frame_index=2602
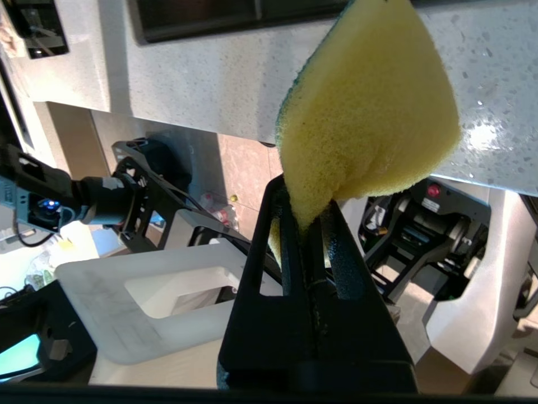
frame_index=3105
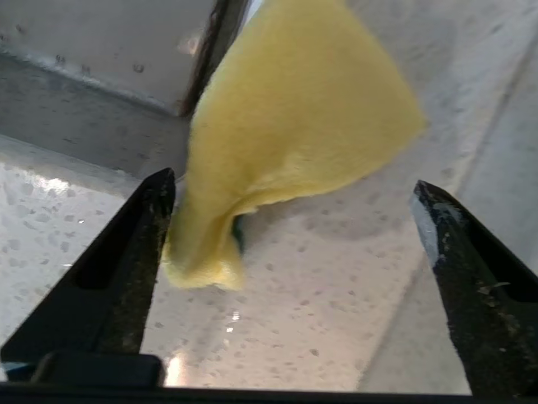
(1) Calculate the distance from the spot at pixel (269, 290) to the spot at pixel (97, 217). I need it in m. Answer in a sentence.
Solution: From the spot at pixel (269, 290) to the spot at pixel (97, 217) it is 0.08 metres.
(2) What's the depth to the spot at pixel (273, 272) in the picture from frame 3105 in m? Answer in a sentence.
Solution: The spot at pixel (273, 272) in the picture from frame 3105 sits 0.16 metres from the camera.
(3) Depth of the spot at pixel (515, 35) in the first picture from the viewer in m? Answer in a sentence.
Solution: The depth of the spot at pixel (515, 35) in the first picture is 0.19 metres.
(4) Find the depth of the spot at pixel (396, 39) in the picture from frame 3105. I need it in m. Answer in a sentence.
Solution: The spot at pixel (396, 39) in the picture from frame 3105 sits 0.14 metres from the camera.
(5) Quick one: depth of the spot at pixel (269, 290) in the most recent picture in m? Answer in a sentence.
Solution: Measured from the camera, the spot at pixel (269, 290) in the most recent picture is 0.16 metres away.
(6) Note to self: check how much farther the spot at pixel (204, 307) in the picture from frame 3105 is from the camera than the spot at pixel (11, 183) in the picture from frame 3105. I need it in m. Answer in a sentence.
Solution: The spot at pixel (204, 307) in the picture from frame 3105 is farther from the camera than the spot at pixel (11, 183) in the picture from frame 3105 by 0.03 metres.
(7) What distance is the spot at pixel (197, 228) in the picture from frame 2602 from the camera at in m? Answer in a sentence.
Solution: The spot at pixel (197, 228) in the picture from frame 2602 has a depth from the camera of 0.57 metres.
